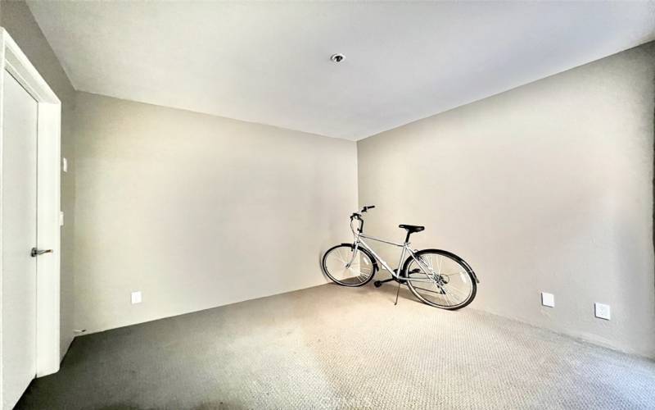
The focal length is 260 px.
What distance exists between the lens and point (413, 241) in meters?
3.47

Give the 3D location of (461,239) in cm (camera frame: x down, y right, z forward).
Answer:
(40, 155, 301)

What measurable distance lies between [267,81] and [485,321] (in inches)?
122

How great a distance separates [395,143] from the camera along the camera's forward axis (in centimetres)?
379

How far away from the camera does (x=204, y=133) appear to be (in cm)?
304

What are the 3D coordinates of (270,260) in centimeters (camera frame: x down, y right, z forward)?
(74, -76, 348)

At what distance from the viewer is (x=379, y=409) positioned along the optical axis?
1457 mm

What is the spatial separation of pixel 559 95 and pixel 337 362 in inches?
116

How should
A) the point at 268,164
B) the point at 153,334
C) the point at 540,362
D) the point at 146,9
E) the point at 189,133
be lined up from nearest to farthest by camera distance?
the point at 146,9 → the point at 540,362 → the point at 153,334 → the point at 189,133 → the point at 268,164

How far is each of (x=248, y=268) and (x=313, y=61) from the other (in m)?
2.46

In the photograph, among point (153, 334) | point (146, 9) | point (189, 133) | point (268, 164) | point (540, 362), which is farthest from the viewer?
point (268, 164)

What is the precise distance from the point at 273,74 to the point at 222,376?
234 centimetres

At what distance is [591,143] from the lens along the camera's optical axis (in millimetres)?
2170

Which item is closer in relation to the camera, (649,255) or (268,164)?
(649,255)

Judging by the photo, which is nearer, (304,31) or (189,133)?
(304,31)

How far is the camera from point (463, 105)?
300cm

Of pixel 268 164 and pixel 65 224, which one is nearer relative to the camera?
pixel 65 224

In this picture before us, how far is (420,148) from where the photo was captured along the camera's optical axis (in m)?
3.45

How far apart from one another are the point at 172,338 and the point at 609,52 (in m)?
4.32

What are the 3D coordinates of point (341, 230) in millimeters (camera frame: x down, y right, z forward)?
(413, 216, 4180)

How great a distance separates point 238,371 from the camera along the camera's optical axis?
1.84 meters

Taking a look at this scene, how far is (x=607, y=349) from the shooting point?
2043mm

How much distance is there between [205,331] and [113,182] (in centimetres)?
169
